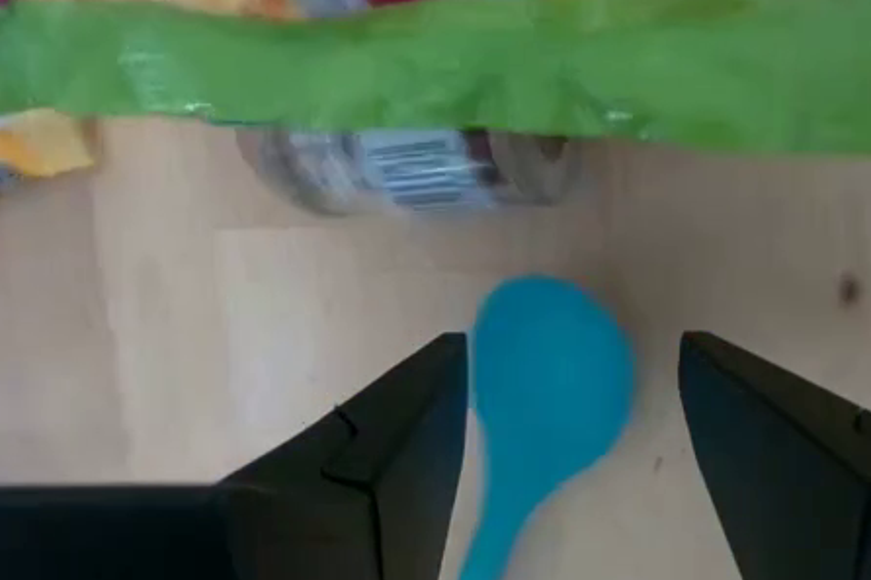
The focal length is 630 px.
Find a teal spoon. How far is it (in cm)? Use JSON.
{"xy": [547, 389], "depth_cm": 14.0}
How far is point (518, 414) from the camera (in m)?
0.143
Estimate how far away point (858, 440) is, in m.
0.066
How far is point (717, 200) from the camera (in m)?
0.122
